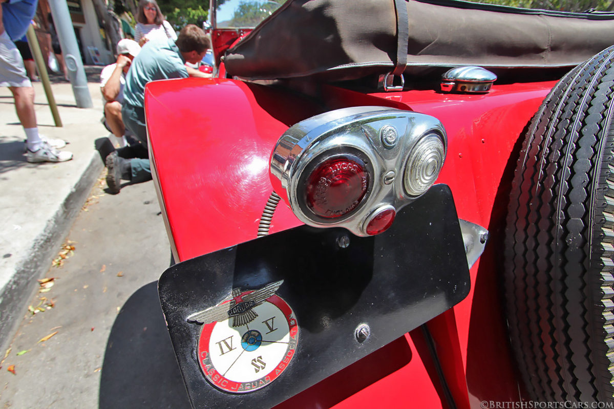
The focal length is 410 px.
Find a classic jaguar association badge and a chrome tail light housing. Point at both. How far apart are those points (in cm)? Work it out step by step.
Classic jaguar association badge: pixel (246, 339), depth ≈ 37.2 cm
Chrome tail light housing: pixel (357, 165), depth ≈ 33.2 cm
Difference in the image plane ≈ 18.2 cm
Depth difference = 37.2 − 33.2 = 4.0 cm
Total distance = √(difference in the image plane² + depth difference²) = √(18.2² + 4.0²) = 18.6 cm
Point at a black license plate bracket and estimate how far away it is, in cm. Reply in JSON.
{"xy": [325, 293], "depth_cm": 40.6}
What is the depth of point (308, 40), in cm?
53.1
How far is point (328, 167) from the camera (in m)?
0.322
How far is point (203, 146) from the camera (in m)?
0.532
